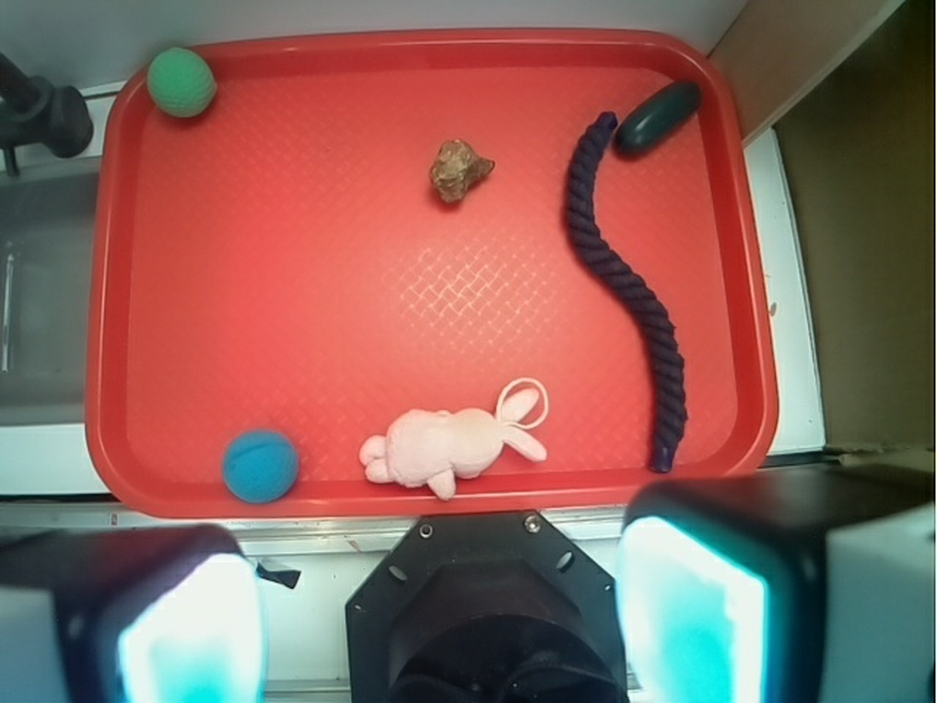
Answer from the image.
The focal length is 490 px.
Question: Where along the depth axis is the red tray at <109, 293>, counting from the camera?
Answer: 285 mm

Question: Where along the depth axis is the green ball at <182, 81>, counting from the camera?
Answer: 286 mm

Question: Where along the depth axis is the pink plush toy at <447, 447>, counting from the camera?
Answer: 255 mm

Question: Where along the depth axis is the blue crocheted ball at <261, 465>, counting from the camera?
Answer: 253 mm

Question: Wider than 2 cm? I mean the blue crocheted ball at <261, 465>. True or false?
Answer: True

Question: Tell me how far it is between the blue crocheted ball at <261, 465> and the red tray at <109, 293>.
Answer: 148 mm

